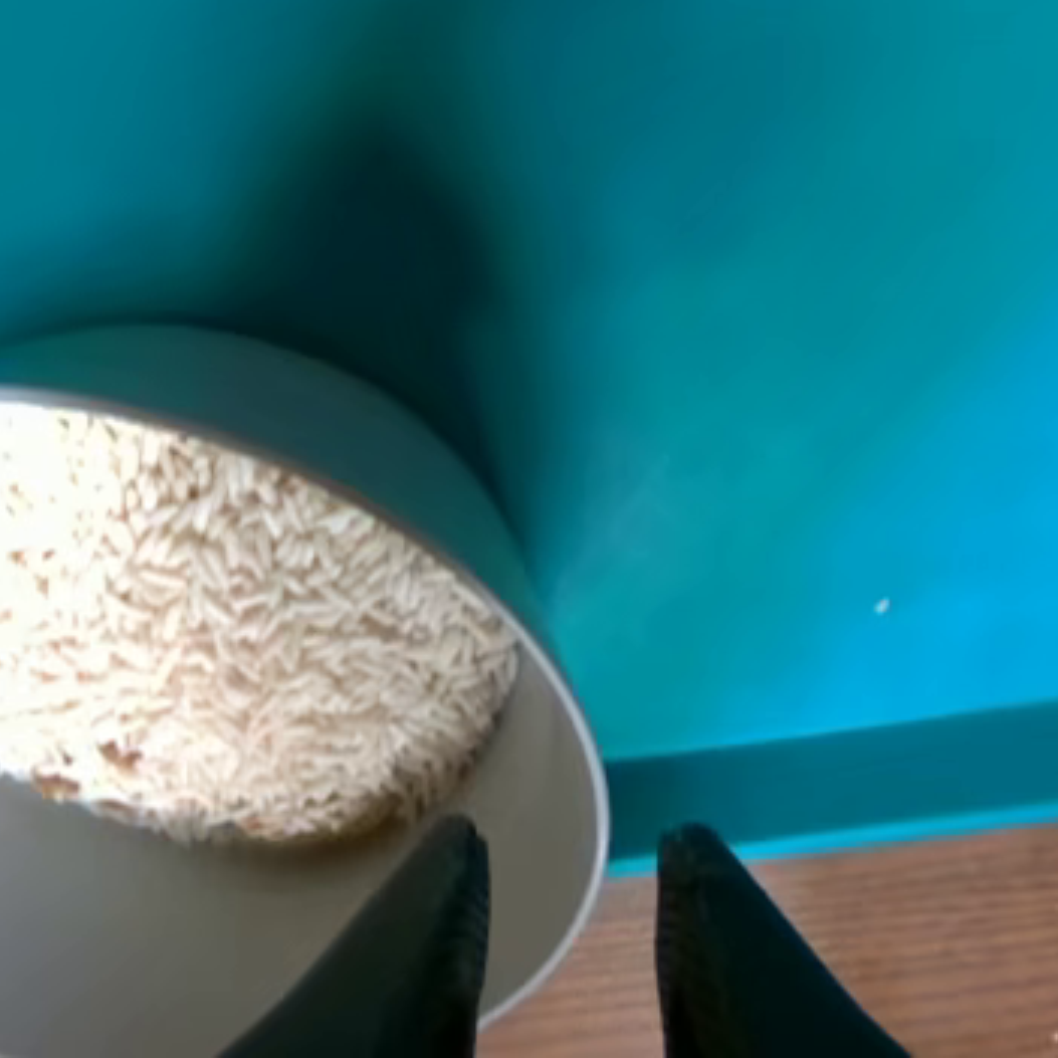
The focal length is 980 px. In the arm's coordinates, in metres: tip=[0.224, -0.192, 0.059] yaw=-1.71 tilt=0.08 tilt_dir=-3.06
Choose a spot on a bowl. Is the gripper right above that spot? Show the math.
Bowl: pixel (7, 923)
Where the gripper would land: (565, 520)
Offset right in the image: about -0.086 m
Offset up in the image: about -0.054 m
Image right, in the arm's axes = (cos(yaw), sin(yaw)) = (cos(-1.71), sin(-1.71)) = (-0.139, -0.990)
Image up, in the arm's axes = (-sin(yaw), cos(yaw)) = (0.990, -0.139)
Move = offset right * image right + offset up * image up = -0.086 * (-0.139, -0.990) + (-0.054) * (0.990, -0.139) = (-0.042, 0.093) m
Goal = tip + move = (0.224, -0.192) + (-0.042, 0.093) = (0.182, -0.099) m
Length of the move = sqrt((-0.042)^2 + 0.093^2) = 0.102 m
Lined up (within 0.02 m)? 0.102 >= 0.02, so no
